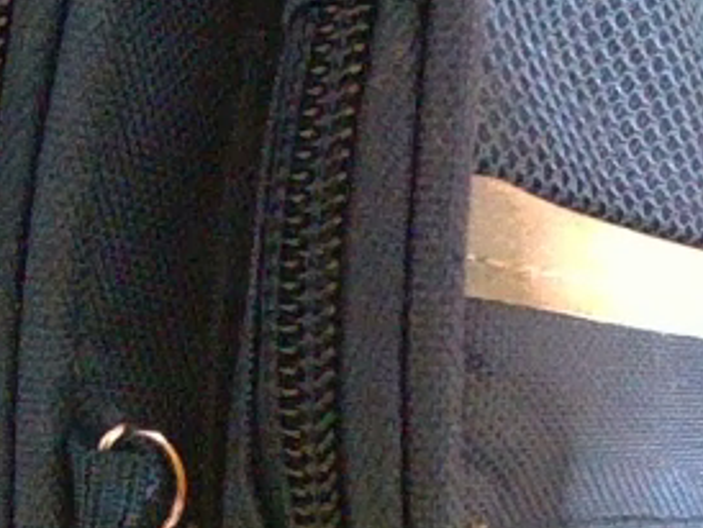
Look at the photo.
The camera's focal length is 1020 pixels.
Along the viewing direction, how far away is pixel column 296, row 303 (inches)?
It's about 3.5in away.
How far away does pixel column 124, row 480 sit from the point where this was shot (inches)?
About 3.8in from the camera.
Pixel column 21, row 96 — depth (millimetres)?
Around 91mm.
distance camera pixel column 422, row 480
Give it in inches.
It's roughly 3.5in from the lens.
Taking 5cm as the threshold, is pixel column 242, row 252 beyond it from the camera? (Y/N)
Y
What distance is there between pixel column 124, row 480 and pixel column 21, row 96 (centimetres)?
Just about 3.6cm.
